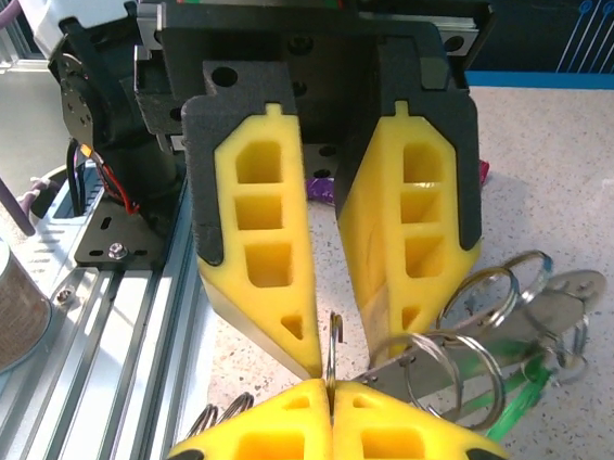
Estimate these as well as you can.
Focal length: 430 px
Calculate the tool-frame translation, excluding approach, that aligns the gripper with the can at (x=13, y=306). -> left by 196 millimetres / down by 76 millimetres
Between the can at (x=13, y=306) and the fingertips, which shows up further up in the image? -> the can at (x=13, y=306)
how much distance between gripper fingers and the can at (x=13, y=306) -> 256 millimetres
